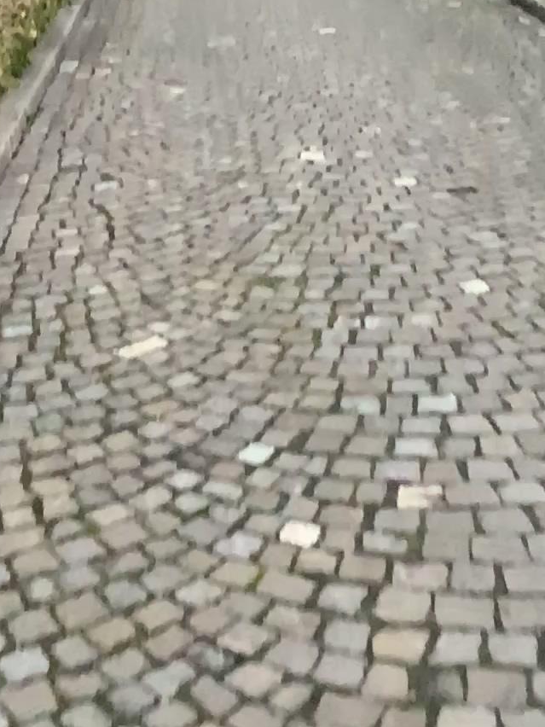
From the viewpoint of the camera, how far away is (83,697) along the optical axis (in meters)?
2.33

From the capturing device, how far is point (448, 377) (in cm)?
346

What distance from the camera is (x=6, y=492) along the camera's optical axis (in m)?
3.00

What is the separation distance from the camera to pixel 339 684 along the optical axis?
235 centimetres

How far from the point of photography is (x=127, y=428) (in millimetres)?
3267

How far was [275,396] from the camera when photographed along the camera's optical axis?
134 inches

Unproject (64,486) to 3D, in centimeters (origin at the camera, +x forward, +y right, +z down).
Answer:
(301, -46, 27)

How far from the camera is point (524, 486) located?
116 inches

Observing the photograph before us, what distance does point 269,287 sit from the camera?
160 inches

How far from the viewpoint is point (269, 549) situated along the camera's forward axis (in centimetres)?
274
